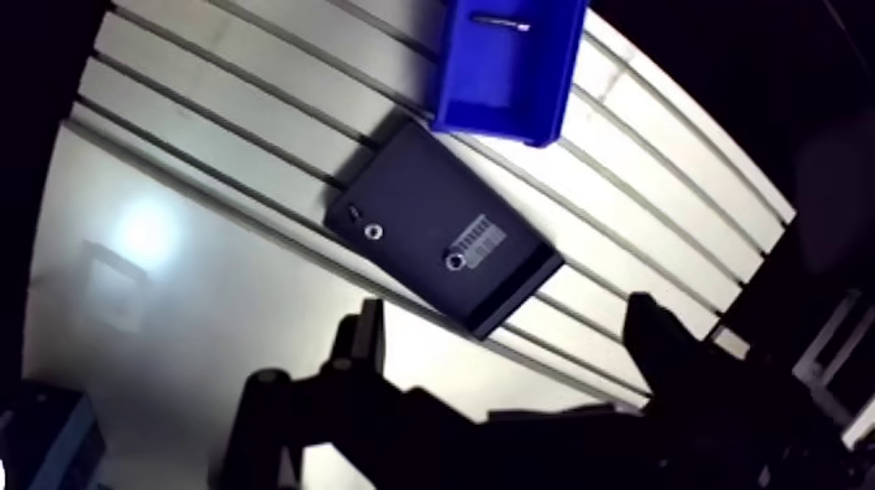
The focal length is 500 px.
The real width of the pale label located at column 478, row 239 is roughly 1.7 inches.
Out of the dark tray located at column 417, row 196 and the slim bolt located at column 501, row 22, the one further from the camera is the dark tray.
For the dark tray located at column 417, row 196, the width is 5.1 inches.
